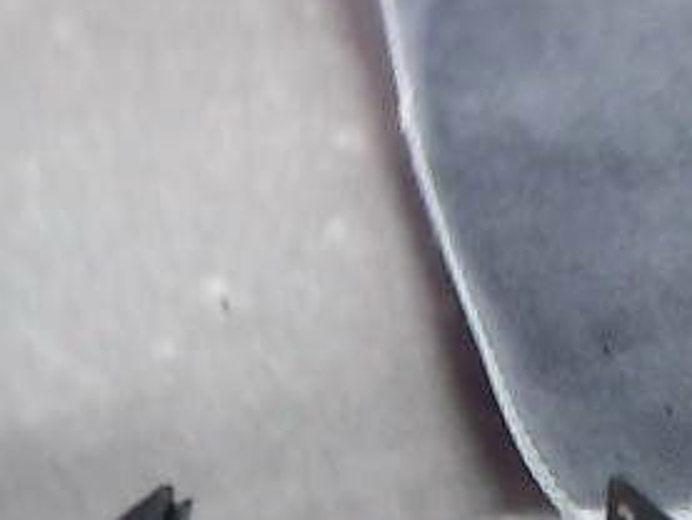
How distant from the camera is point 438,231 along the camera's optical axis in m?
0.34

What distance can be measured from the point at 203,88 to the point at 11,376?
0.11 metres

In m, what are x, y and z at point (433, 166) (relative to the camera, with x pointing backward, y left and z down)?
(-0.357, -0.028, -0.030)

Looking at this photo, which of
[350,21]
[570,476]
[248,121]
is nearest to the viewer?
[570,476]

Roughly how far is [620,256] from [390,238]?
76 mm

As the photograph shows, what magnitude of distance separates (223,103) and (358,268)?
0.07 meters

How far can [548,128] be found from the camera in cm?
37.5

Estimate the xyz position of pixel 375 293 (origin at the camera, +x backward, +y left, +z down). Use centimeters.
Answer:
(-33.2, -0.9, 1.0)

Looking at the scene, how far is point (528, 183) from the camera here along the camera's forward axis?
0.36 m

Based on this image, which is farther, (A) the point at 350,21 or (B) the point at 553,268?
(A) the point at 350,21

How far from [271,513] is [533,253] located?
0.380 feet

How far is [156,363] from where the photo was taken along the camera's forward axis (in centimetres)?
30.6

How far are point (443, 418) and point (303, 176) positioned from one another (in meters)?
0.09

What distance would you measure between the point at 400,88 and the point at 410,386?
102 mm

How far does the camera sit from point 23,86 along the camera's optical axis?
333mm

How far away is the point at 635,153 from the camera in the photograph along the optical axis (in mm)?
380

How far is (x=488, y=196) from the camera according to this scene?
0.36m

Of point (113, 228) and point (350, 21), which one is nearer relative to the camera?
point (113, 228)

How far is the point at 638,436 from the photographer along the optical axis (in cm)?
32.8

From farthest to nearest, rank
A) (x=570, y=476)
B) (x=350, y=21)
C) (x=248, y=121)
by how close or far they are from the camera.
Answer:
(x=350, y=21) > (x=248, y=121) > (x=570, y=476)

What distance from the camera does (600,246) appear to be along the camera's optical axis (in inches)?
14.05

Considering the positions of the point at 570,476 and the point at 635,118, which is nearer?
the point at 570,476

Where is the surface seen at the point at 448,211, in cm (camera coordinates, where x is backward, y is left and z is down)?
(-35.0, -3.2, -1.5)
